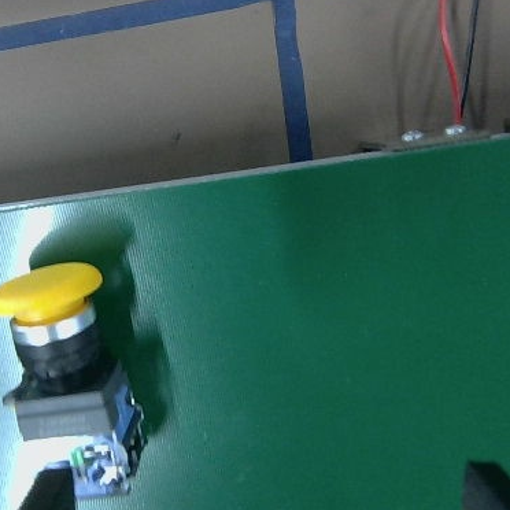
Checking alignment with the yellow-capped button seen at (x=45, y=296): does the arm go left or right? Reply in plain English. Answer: Easy: left.
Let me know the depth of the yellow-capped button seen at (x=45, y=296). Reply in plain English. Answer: 21.1cm or so.
